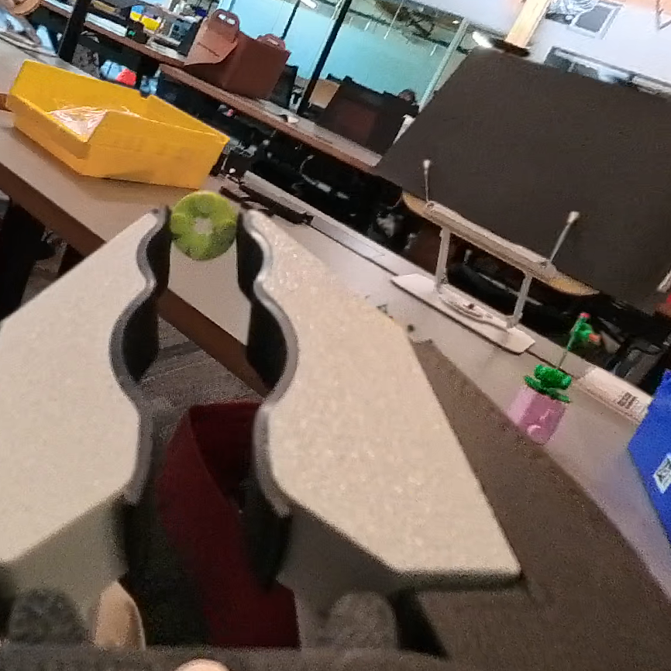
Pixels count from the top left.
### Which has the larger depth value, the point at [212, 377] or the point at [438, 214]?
The point at [212, 377]

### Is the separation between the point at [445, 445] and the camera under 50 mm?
No

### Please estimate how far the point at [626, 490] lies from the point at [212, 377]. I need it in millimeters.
1451 mm

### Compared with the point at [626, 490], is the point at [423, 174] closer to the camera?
No

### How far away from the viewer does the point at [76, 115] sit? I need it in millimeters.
896 mm

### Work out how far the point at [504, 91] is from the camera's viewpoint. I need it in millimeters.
1059 mm

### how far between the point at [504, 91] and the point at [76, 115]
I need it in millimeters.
694 mm

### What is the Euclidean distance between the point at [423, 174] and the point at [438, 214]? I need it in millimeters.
90 mm

